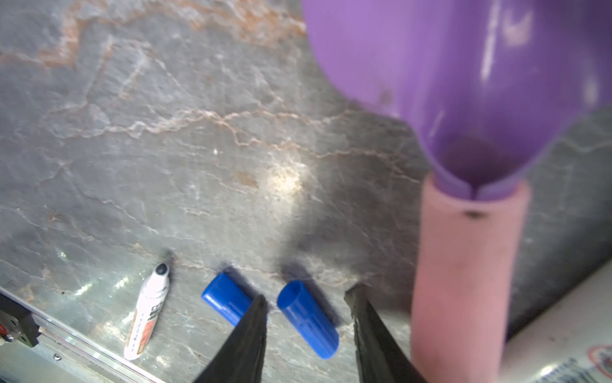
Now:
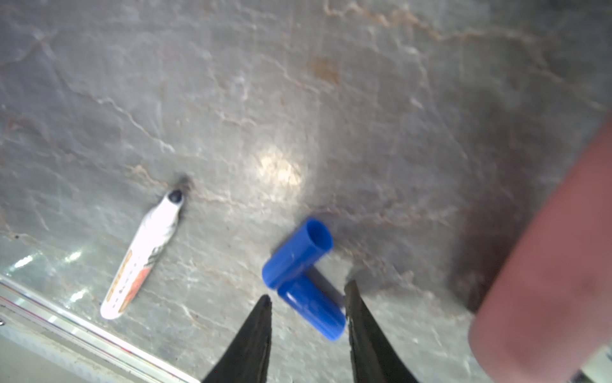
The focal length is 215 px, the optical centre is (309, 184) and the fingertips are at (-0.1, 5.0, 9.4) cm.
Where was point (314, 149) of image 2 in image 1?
[254, 231]
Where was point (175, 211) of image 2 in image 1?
[163, 279]
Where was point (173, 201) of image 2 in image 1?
[159, 273]
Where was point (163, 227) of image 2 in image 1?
[156, 292]
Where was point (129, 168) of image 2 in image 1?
[130, 245]
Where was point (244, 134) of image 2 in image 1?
[203, 221]
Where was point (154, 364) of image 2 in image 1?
out of view
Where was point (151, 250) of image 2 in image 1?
[151, 308]
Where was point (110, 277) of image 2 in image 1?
[129, 324]
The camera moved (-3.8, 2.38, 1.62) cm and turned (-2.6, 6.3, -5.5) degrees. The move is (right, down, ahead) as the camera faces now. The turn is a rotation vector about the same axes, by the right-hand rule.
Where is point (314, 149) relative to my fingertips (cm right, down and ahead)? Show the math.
In image 1: (254, 231)
Lens distortion: small
Without the rotation = (254, 231) rotated by (2.6, -6.3, 5.5) degrees = (225, 216)
Disparity in x = 225 − 314 = -89 px
Pixels from centre = 225 − 309 = -84 px
Depth = (focal length × move right − pixels from centre × move ahead) ÷ disparity = (215 × (-3.8) − (-84) × 1.62) ÷ (-89) = (-817 − (-136.08)) ÷ (-89) = -680.92 ÷ (-89) = 7.7 cm
Right of the camera = (x − centre x) × depth ÷ focal length = (314 − 309) × 7.7 ÷ 215 = 0.2 cm
Down from the camera = (y − centre y) × depth ÷ focal length = (149 − 184) × 7.7 ÷ 215 = -1.3 cm
Offset = (right, down, depth) − fingertips = (0.2, -1.3, 7.7) − (-0.1, 5.0, 9.4) = (0.3, -6.3, -1.7) cm
Would closing now pinch that exact spot? no
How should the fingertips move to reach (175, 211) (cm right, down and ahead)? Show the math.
In image 1: (163, 279)
Lens distortion: small
Without the rotation = (163, 279) rotated by (2.6, -6.3, 5.5) degrees = (120, 259)
Disparity in x = 120 − 175 = -55 px
Pixels from centre = 120 − 309 = -189 px
Depth = (focal length × move right − pixels from centre × move ahead) ÷ disparity = (215 × (-3.8) − (-189) × 1.62) ÷ (-55) = (-817 − (-306.18)) ÷ (-55) = -510.82 ÷ (-55) = 9.3 cm
Right of the camera = (x − centre x) × depth ÷ focal length = (175 − 309) × 9.3 ÷ 215 = -5.8 cm
Down from the camera = (y − centre y) × depth ÷ focal length = (211 − 184) × 9.3 ÷ 215 = 1.2 cm
Offset = (right, down, depth) − fingertips = (-5.8, 1.2, 9.3) − (-0.1, 5.0, 9.4) = (-5.7, -3.8, -0.1) cm
Would closing now pinch that exact spot? no
